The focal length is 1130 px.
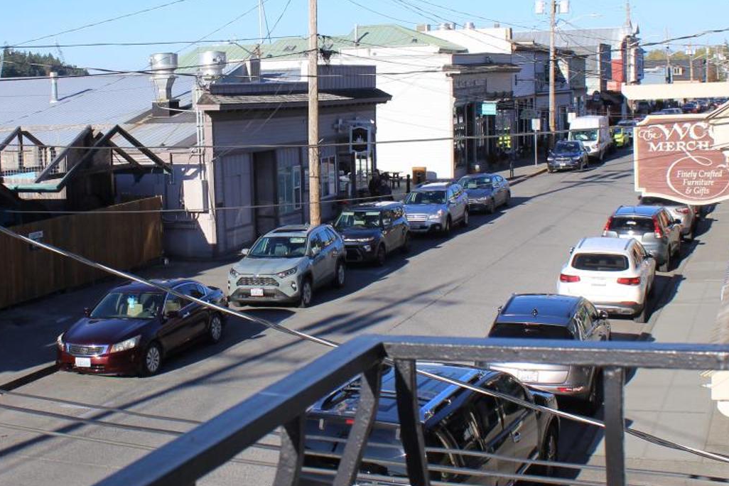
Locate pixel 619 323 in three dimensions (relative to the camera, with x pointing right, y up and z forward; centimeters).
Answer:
(488, -152, 2236)

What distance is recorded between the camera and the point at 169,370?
63.1ft

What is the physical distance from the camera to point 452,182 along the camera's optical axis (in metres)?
39.2

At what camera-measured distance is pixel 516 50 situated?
67919mm

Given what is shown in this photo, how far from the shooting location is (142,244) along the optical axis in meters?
30.1

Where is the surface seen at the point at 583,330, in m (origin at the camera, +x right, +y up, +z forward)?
(3.32, -1.32, 17.70)

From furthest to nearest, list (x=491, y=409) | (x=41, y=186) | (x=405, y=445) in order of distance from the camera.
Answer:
1. (x=41, y=186)
2. (x=491, y=409)
3. (x=405, y=445)

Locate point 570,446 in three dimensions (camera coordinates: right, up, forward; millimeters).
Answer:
(2583, -2559, 14778)

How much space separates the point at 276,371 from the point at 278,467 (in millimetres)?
16792

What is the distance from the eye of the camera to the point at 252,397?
1.89m

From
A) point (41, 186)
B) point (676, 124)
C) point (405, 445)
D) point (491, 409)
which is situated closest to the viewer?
point (405, 445)

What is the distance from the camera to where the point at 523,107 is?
66.4 metres

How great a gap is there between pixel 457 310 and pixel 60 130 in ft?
43.8

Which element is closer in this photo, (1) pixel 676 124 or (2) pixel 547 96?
(1) pixel 676 124

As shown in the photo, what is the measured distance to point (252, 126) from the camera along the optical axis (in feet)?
112

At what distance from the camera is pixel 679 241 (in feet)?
102

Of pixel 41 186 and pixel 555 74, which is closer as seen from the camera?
pixel 41 186

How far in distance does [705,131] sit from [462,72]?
39.0 meters

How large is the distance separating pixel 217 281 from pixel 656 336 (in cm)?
1122

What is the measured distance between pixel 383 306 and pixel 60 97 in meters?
16.9

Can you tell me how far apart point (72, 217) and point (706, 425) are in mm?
17312

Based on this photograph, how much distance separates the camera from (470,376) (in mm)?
11819

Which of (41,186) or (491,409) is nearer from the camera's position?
(491,409)
